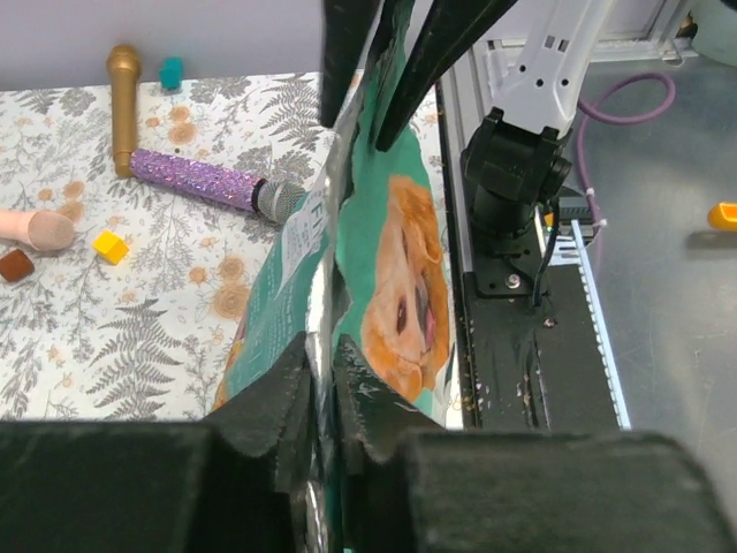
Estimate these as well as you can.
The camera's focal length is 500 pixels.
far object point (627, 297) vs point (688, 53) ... Point (688, 53).
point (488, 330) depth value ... 50.0 centimetres.
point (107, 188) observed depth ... 61.9 centimetres.
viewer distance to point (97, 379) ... 48.8 centimetres.
